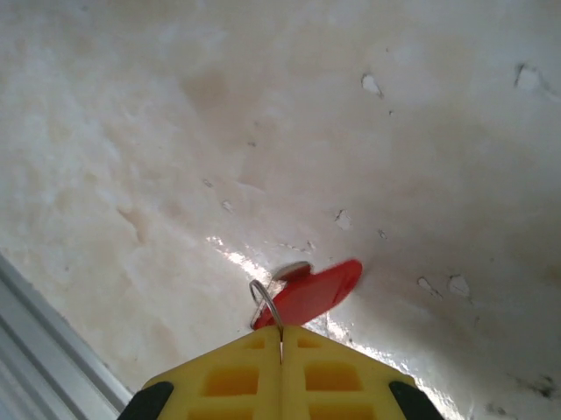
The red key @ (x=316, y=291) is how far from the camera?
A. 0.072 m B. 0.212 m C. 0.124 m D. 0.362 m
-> C. 0.124 m
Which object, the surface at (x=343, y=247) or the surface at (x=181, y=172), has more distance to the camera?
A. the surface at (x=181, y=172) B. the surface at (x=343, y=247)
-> A. the surface at (x=181, y=172)
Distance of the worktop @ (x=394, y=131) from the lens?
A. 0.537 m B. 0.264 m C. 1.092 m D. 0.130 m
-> D. 0.130 m
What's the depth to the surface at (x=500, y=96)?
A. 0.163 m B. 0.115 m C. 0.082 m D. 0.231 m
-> B. 0.115 m
